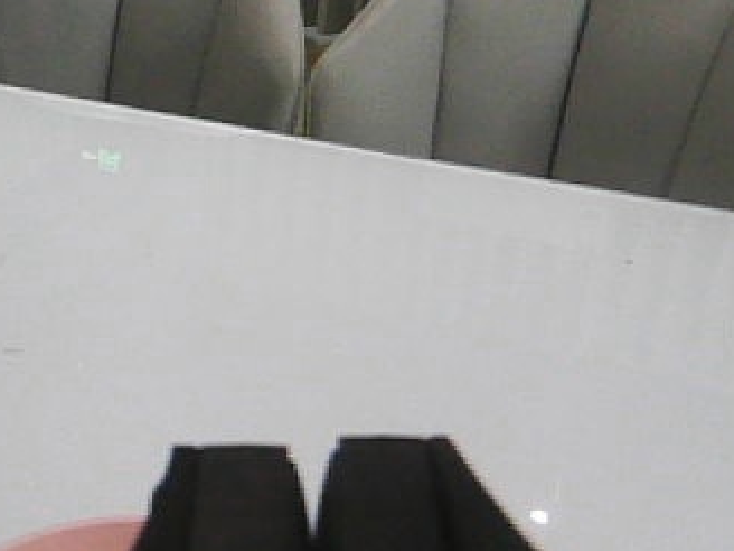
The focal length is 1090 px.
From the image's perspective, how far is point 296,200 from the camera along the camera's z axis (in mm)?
763

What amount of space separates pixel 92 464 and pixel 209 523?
1.292ft

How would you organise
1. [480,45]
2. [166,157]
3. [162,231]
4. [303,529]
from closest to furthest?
[303,529] → [162,231] → [166,157] → [480,45]

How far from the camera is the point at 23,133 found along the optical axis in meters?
0.83

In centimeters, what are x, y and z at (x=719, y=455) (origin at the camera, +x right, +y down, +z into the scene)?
(16.6, 8.5, 53.8)

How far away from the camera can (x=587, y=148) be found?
1085 mm

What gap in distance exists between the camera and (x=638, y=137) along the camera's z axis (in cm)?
105.6

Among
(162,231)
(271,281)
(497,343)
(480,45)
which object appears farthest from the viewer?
(480,45)

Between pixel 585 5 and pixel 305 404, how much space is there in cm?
68.1

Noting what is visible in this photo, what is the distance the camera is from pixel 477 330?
0.62m

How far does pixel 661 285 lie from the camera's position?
700mm

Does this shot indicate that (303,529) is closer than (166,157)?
Yes

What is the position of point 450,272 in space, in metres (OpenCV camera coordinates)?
(0.052, -0.002, 0.686)

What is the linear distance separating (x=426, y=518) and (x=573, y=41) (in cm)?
103.5

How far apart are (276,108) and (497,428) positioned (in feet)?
1.91

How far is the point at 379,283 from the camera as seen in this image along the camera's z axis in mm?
663

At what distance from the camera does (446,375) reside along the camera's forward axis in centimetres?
57.6

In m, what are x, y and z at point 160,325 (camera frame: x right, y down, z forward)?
(-0.112, 0.027, 0.588)

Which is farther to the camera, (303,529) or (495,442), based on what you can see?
(495,442)

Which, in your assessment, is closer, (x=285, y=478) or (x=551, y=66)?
(x=285, y=478)

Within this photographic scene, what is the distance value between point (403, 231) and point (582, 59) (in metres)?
0.43

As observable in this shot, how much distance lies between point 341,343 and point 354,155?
29.5 centimetres

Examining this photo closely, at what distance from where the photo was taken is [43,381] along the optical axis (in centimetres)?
52.9
